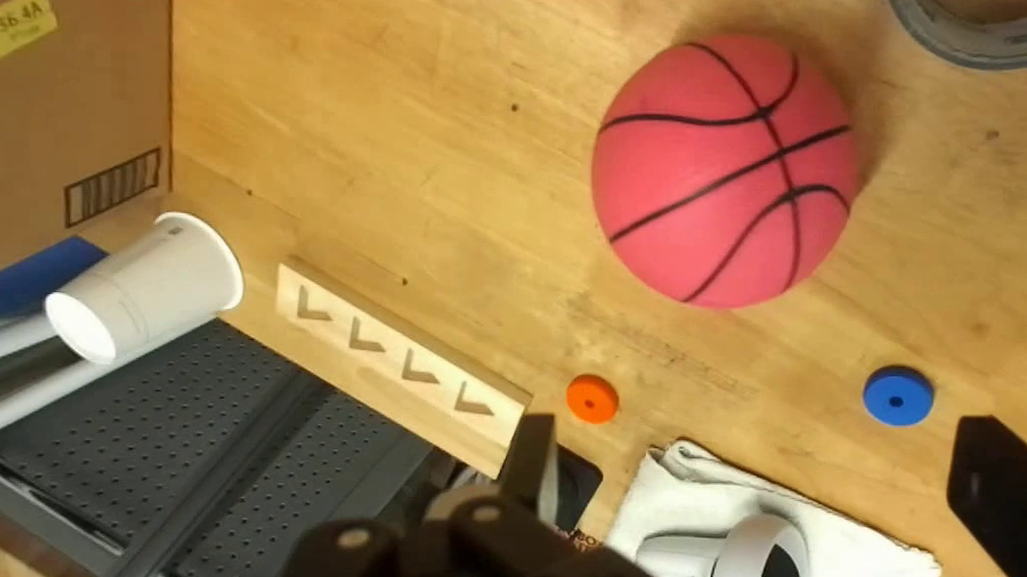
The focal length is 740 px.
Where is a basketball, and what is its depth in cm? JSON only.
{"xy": [725, 173], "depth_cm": 28.8}
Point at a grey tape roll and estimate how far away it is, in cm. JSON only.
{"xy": [988, 49], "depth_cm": 28.6}
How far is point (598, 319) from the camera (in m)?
0.49
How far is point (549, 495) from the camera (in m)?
0.14
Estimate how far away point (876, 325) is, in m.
0.42
